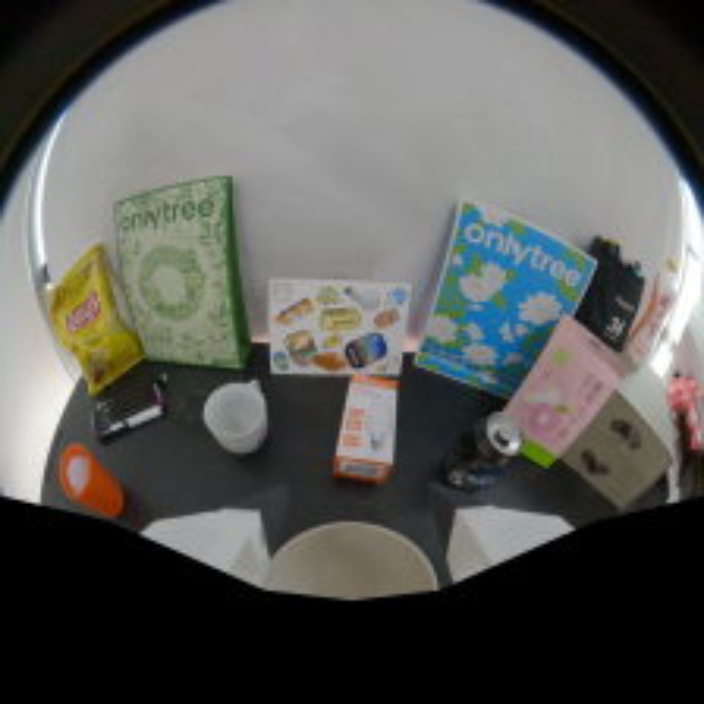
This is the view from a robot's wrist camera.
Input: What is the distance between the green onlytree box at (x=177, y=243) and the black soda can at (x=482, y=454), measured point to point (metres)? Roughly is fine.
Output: approximately 0.44 metres
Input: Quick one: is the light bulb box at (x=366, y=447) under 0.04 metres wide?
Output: nope
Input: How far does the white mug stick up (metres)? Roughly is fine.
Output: approximately 0.07 metres
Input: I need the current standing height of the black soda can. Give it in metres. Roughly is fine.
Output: approximately 0.11 metres
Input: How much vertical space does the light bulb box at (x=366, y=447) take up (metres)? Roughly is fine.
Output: approximately 0.06 metres
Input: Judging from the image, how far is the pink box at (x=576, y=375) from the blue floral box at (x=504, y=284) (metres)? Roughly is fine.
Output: approximately 0.16 metres
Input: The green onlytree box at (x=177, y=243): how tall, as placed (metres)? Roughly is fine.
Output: approximately 0.28 metres
